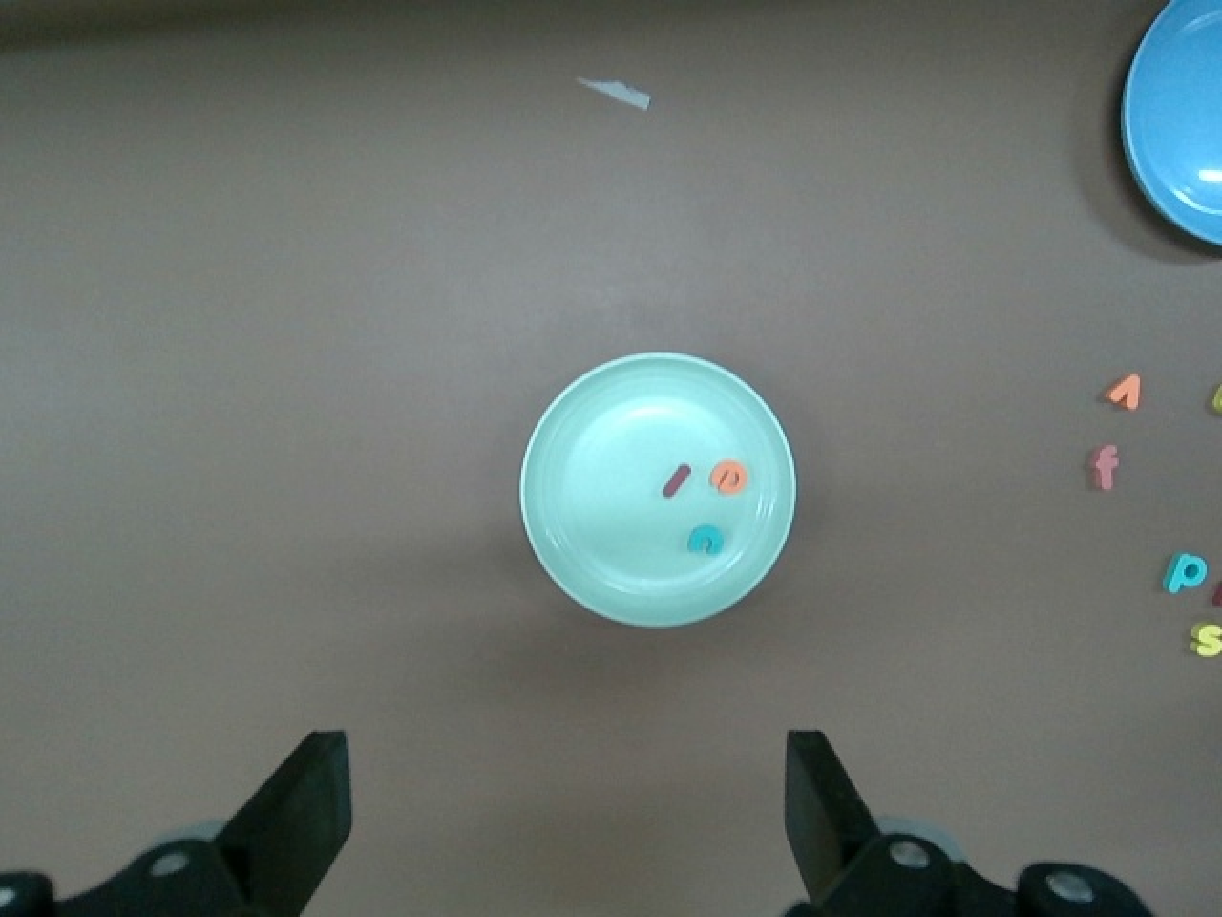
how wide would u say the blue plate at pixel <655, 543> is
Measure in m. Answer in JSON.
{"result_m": 0.197}

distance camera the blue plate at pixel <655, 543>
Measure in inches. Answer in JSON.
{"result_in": 21.9}

